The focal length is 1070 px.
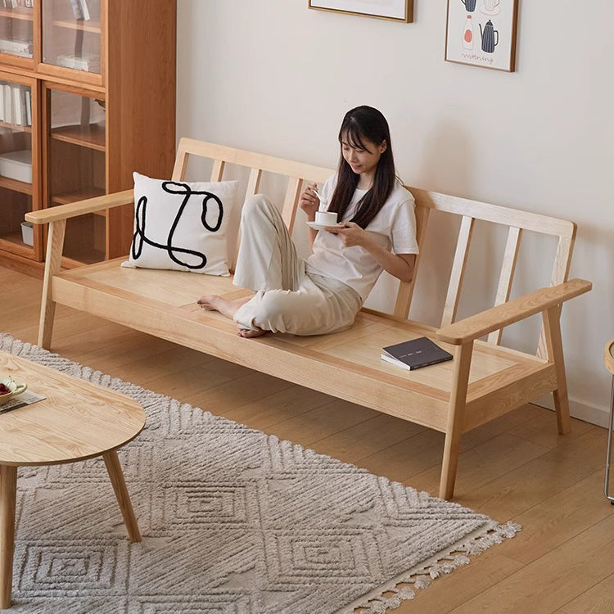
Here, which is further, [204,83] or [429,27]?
[204,83]

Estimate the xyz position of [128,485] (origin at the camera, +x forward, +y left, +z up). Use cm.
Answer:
(290, 48, -48)

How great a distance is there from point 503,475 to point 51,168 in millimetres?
2418

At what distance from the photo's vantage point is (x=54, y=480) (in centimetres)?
292

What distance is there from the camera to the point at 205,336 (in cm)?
343

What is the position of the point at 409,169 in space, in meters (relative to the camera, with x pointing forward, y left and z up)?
(3.72, -0.36, 0.48)

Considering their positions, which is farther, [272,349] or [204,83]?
[204,83]

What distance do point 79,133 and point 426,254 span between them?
156 centimetres

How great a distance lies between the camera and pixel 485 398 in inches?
117

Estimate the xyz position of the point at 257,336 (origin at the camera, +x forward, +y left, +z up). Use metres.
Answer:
(3.34, 0.15, -0.09)

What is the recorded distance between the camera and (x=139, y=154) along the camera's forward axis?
169 inches

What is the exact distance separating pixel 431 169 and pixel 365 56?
467mm

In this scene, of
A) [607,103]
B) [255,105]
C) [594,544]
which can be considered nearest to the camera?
[594,544]

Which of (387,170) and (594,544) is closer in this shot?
(594,544)

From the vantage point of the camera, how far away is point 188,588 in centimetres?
244

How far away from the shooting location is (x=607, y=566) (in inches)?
103

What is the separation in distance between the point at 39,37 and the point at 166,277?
4.06ft

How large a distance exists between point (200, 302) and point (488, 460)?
108cm

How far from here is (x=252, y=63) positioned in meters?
4.11

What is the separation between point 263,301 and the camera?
325 cm

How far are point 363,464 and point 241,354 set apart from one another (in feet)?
1.76

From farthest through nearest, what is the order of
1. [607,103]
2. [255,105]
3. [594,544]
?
[255,105] > [607,103] > [594,544]

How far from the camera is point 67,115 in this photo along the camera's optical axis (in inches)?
172
